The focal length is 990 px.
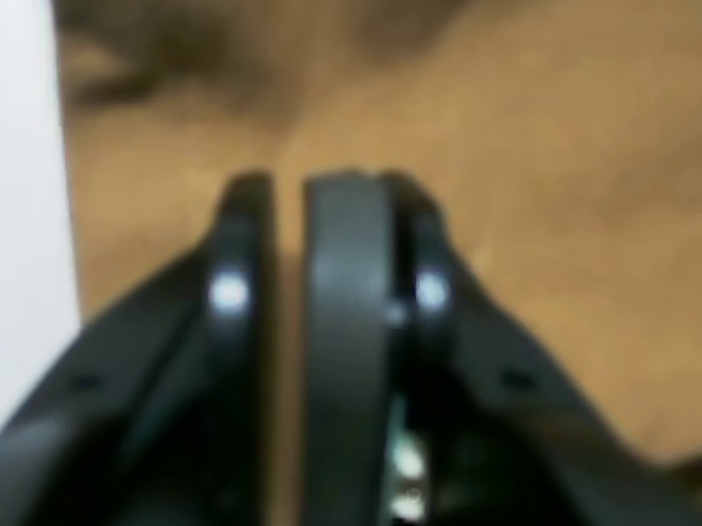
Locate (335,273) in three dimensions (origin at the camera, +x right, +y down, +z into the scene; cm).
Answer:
(-0.2, 0.1, 9.6)

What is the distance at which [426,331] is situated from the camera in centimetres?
9.6

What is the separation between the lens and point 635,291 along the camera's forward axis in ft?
0.443

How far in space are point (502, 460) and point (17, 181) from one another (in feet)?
0.252

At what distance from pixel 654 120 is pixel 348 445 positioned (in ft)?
0.222

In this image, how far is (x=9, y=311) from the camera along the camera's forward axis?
0.421 ft

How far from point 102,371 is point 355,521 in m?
0.031

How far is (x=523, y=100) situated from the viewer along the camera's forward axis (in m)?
0.135

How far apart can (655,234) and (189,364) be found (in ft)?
0.239

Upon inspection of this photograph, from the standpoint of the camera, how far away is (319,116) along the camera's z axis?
0.133m

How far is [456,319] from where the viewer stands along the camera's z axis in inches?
3.82

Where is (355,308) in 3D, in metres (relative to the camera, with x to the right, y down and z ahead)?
(0.000, 0.004, 0.095)

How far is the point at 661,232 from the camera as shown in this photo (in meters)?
0.136

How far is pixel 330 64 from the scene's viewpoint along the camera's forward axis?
0.132 metres

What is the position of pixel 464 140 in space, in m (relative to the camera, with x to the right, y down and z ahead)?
(0.015, -0.016, 0.134)

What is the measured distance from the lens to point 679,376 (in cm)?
13.2
